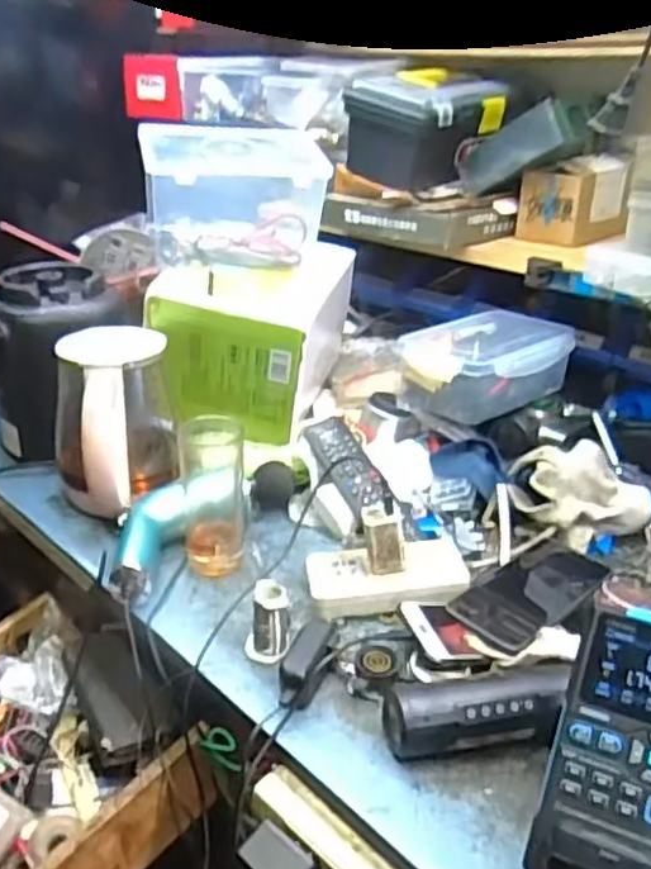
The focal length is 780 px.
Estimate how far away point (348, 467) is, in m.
0.85
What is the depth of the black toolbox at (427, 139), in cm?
105.1
